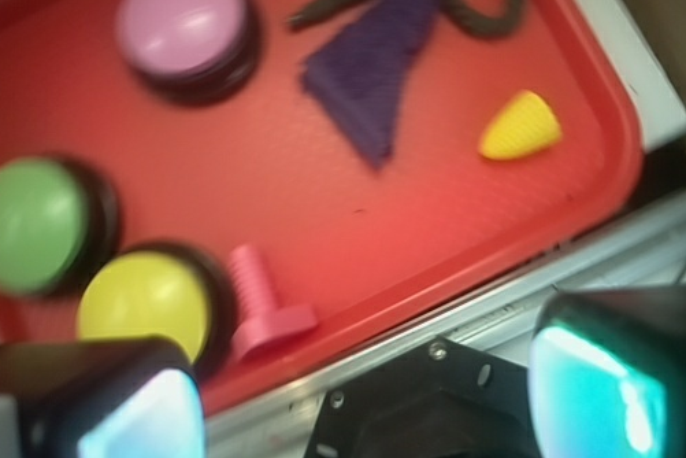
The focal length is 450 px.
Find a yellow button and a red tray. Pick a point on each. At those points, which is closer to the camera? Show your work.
Yellow button: pixel (147, 292), depth ≈ 23.0 cm
Red tray: pixel (373, 247), depth ≈ 26.6 cm
Depths: 23.0 < 26.6
Answer: yellow button
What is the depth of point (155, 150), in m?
0.27
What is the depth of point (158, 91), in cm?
26.5
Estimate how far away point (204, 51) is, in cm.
24.6
